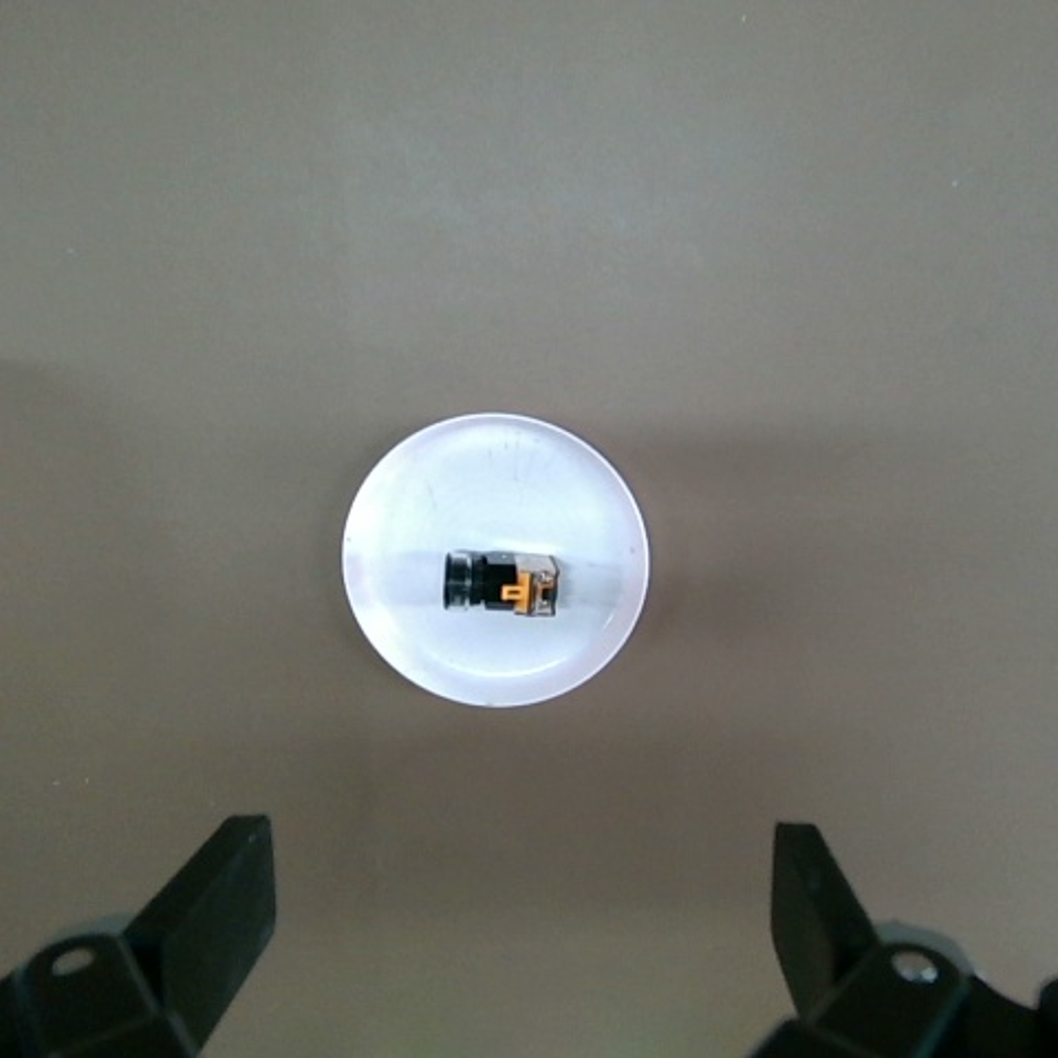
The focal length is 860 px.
Prompt: Give your best guess for how wide the plate is.
A: 186 mm B: 346 mm
Response: A: 186 mm

Prompt: Estimate the distance between the camera and the plate.
A: 4674 mm B: 521 mm C: 2249 mm D: 1083 mm
Response: B: 521 mm

